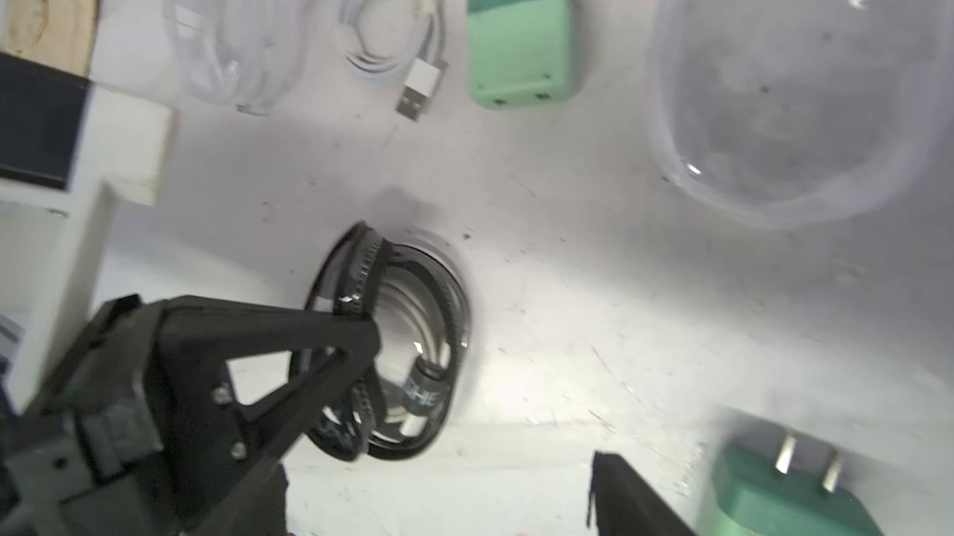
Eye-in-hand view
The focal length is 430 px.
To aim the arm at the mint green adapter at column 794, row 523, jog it 11.5 centimetres right and 4.9 centimetres down.
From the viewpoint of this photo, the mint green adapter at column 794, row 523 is 13.6 centimetres away.
